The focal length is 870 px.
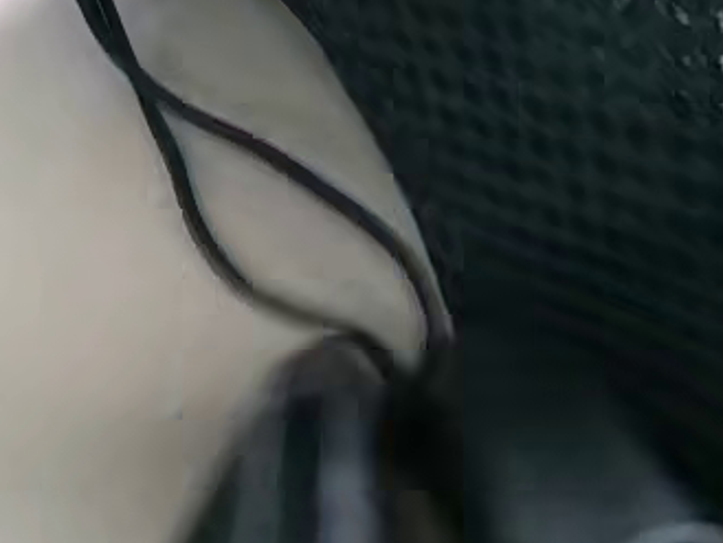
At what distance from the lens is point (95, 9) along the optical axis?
110mm

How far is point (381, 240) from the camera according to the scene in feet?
0.345

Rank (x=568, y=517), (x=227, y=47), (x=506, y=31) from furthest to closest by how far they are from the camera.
(x=227, y=47), (x=506, y=31), (x=568, y=517)

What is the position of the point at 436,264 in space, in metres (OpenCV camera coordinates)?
(0.008, -0.001, 0.099)

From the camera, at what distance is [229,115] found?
10.9 cm

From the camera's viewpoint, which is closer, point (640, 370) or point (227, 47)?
point (640, 370)

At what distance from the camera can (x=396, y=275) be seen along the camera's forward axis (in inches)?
4.11

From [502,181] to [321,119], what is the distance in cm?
3.0

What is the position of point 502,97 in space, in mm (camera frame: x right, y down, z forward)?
(13, -16, 85)

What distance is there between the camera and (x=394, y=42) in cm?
9.2

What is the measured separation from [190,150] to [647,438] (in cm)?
6.5

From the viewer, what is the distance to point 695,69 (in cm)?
7.2

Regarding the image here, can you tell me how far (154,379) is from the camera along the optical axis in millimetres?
106

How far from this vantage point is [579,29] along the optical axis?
0.077 m

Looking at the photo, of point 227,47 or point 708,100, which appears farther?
point 227,47

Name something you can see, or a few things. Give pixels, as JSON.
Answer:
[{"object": "cord", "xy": [179, 174]}]

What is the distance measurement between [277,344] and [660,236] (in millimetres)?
45
